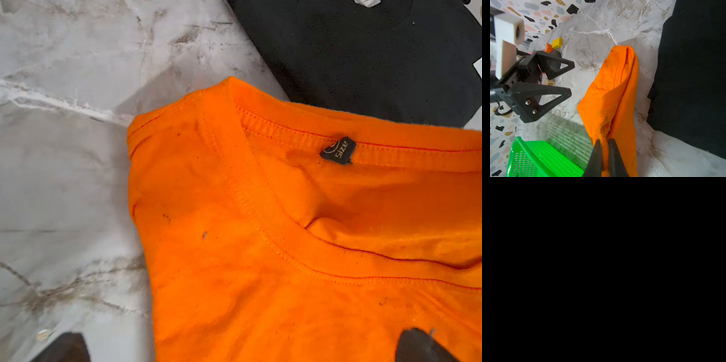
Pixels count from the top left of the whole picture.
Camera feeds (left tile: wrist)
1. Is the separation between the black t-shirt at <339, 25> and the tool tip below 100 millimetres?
no
